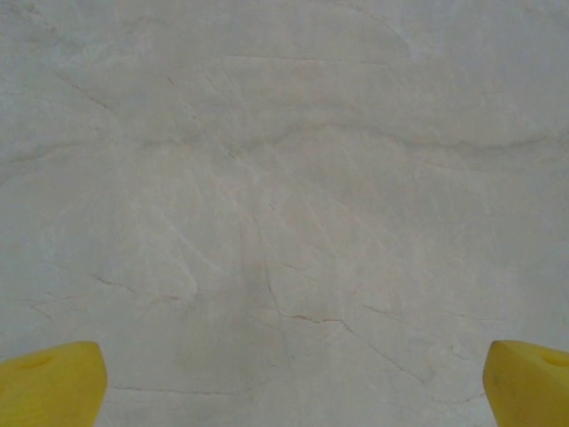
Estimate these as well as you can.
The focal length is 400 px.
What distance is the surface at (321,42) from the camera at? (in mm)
258 mm or so.
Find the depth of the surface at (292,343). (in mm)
Roughly 225 mm.
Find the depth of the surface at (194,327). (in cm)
It's roughly 22.2 cm from the lens.
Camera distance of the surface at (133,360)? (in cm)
It's about 21.7 cm away.
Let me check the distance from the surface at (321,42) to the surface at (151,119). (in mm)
About 119 mm, straight-line.
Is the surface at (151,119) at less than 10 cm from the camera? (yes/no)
No.
